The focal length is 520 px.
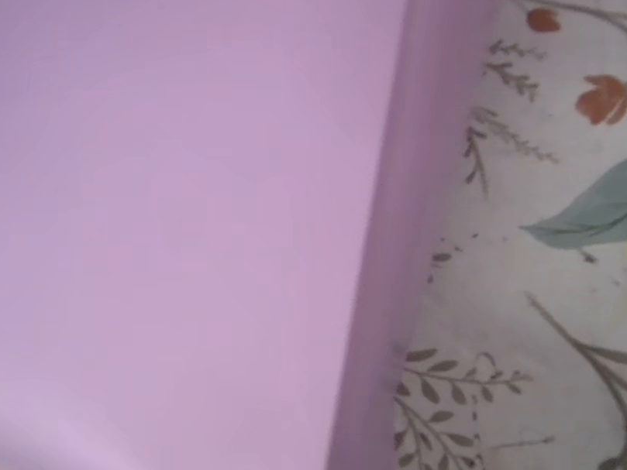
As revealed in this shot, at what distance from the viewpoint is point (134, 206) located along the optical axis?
6.7 cm

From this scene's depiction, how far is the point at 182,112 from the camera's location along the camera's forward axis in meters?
0.069

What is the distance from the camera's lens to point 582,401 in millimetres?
115

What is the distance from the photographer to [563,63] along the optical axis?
137mm

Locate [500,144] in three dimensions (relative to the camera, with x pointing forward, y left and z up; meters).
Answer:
(0.136, -0.045, 0.020)

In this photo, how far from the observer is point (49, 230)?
6.7cm

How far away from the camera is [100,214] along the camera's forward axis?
0.067 m

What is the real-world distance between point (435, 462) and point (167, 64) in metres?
0.097

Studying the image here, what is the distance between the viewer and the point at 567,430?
0.114 metres

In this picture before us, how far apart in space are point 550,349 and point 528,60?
0.220ft

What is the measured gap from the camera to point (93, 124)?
0.069 m

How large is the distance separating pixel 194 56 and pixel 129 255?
26 mm

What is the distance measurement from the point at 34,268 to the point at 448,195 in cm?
9.9

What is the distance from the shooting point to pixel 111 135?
6.8 centimetres

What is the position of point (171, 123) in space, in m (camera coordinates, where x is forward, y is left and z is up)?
(0.069, 0.019, 0.013)

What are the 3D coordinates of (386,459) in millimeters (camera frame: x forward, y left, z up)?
(120, -17, -50)
